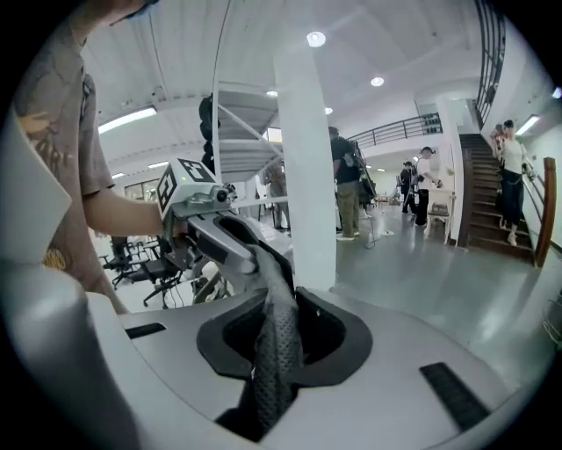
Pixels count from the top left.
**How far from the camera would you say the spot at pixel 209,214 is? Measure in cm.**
16.3

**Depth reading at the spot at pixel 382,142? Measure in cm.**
449.4

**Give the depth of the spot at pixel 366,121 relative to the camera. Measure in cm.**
466.2

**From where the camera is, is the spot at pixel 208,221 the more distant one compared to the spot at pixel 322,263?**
No

